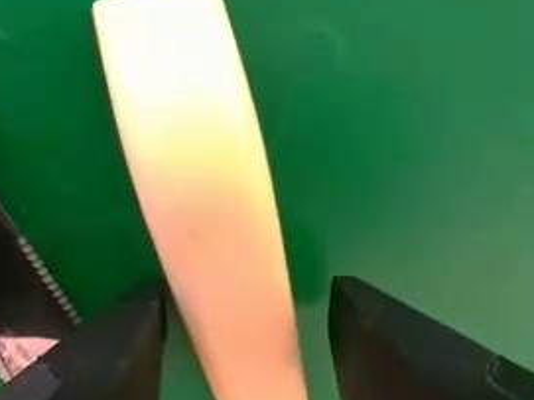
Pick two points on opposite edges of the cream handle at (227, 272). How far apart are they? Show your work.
Real size ~ 1.8 cm
Edges: (173, 287), (283, 258)
Apparent size = sqrt((283 - 173)**2 + (287 - 258)**2) = 114 px
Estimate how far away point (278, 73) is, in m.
0.10
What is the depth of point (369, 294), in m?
0.10
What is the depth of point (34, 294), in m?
0.10
